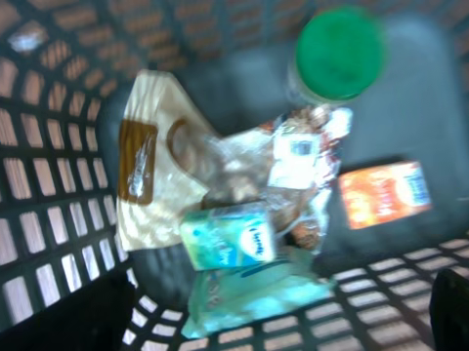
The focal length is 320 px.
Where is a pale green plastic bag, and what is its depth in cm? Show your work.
Location: (248, 293)
Opposite edges: (189, 308), (312, 272)
Size in the image = sqrt((312 - 189)^2 + (308 - 272)^2) = 128 px
Real size: about 10.8 cm
Depth = focal length * real size / size in the image = 320 * 10.8 / 128 = 27.0 cm
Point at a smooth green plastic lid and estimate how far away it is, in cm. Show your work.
Location: (339, 54)
Opposite edges: (296, 53), (384, 53)
Size in the image = 384 - 296 = 88 px
Real size: about 6.5 cm
Depth = focal length * real size / size in the image = 320 * 6.5 / 88 = 23.6 cm
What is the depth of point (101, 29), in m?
0.226
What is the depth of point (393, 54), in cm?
32.1
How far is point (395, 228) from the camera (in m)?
0.325
